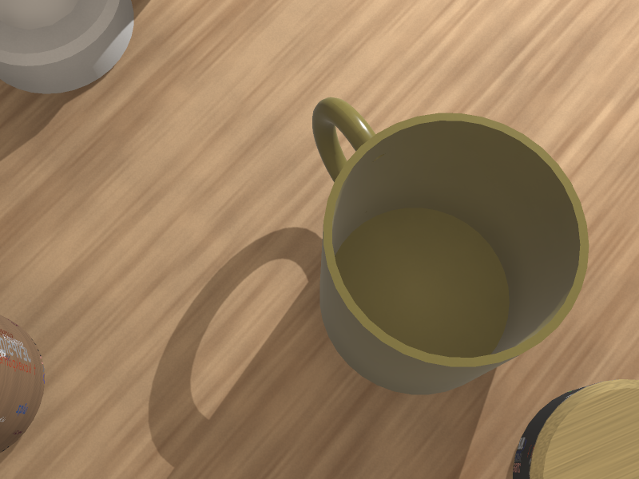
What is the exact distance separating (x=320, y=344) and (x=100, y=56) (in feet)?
0.570

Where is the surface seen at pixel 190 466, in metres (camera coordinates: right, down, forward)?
(-0.056, 0.098, 0.326)

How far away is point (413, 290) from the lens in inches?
13.62

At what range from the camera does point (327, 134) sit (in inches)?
12.48

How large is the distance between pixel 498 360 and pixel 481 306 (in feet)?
0.337

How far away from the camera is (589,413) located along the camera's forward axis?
30.0 cm

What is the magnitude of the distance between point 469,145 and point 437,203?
6.6cm

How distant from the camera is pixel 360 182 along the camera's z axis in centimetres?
29.1

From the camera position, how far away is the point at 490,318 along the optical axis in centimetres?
34.3

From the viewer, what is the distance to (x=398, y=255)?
13.80 inches

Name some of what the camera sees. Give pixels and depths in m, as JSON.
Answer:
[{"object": "mug", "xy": [442, 247], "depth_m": 0.352}]

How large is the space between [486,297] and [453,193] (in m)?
0.052

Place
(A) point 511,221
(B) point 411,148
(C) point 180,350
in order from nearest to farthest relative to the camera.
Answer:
(B) point 411,148
(A) point 511,221
(C) point 180,350

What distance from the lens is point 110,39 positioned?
361mm

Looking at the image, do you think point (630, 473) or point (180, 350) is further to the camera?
point (180, 350)

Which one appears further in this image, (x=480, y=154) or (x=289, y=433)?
(x=289, y=433)

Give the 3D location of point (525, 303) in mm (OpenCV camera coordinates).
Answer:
(86, 27, 314)

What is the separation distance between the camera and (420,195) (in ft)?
1.118
